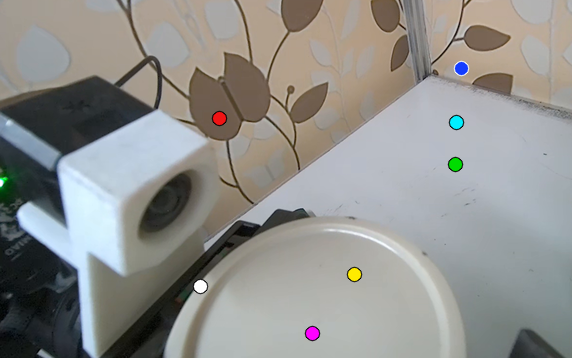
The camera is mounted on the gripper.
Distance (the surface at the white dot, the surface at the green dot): 55cm.
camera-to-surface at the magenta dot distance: 9cm.
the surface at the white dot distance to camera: 10cm.
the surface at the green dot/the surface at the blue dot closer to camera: The surface at the green dot.
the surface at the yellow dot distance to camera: 10cm.
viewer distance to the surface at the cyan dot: 61cm.
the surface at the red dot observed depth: 65cm.
